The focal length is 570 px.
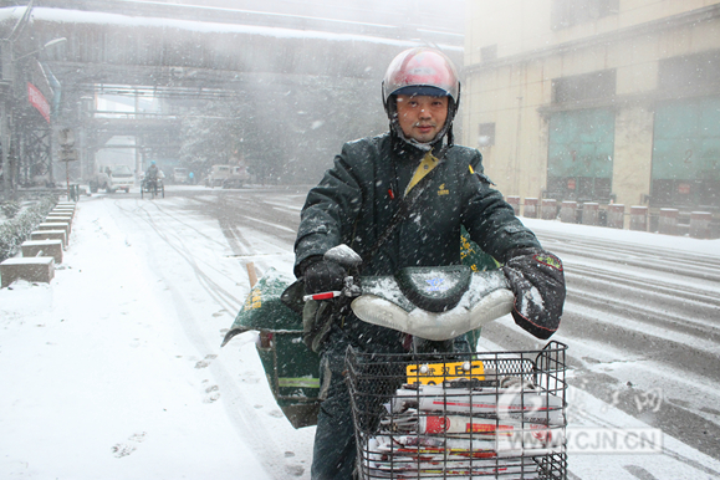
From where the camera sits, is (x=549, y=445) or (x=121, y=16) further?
(x=121, y=16)

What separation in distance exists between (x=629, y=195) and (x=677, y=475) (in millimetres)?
18505

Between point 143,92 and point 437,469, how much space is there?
4165 cm

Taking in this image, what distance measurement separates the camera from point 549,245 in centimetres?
1217

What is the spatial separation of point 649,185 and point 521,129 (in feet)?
20.9

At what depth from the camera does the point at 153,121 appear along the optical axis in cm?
6602

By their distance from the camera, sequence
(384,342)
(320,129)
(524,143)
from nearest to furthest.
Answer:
(384,342) < (524,143) < (320,129)

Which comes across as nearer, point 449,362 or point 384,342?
point 449,362

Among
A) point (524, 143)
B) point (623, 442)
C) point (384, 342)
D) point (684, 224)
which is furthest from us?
point (524, 143)

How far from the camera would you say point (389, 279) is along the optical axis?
166 centimetres

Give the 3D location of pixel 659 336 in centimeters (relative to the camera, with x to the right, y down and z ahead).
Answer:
(294, 94, 556)

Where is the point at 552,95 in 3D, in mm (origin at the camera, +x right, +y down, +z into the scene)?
(7567, -5687, 22290)

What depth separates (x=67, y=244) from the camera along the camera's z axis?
10813 millimetres

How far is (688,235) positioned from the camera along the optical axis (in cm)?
1553

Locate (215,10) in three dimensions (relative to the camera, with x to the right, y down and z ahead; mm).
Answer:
(-10216, -16242, 40074)

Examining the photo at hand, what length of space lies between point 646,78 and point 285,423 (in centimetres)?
1935

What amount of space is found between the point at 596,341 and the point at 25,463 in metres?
4.66

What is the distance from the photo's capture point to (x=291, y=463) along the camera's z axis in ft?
9.75

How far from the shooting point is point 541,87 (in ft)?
74.5

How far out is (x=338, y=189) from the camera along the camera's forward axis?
2127mm

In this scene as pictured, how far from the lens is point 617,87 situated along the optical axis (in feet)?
64.6

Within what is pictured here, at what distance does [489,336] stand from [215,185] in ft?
141

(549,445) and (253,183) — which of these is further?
(253,183)
